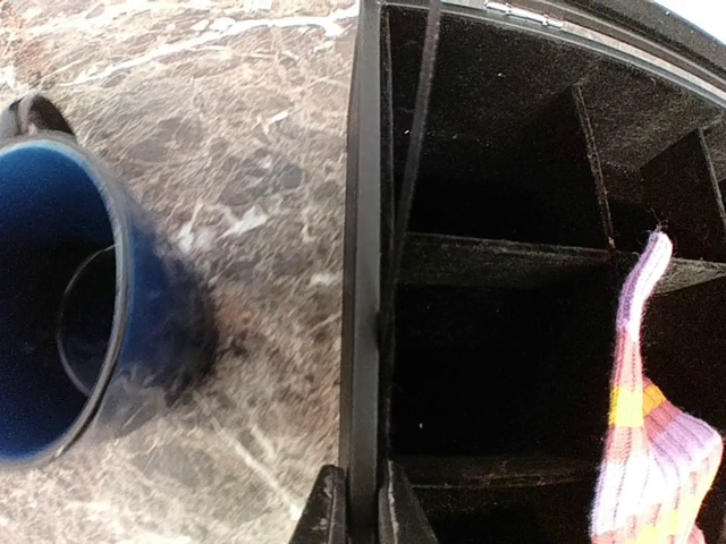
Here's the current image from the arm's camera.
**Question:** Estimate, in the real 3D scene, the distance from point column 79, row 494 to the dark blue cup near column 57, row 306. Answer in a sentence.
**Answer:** The distance of point column 79, row 494 from the dark blue cup near column 57, row 306 is about 89 mm.

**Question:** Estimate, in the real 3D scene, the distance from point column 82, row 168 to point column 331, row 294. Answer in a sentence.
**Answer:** The distance of point column 82, row 168 from point column 331, row 294 is about 106 mm.

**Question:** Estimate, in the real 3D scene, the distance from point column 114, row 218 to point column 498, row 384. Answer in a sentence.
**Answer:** The distance of point column 114, row 218 from point column 498, row 384 is about 147 mm.

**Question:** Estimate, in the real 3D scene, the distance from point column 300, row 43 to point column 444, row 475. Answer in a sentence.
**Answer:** The distance of point column 300, row 43 from point column 444, row 475 is about 214 mm.

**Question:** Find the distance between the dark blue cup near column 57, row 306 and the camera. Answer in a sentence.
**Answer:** In camera coordinates, the dark blue cup near column 57, row 306 has a depth of 137 mm.

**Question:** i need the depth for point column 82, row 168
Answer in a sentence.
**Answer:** The camera's distance to point column 82, row 168 comes out to 83 mm.

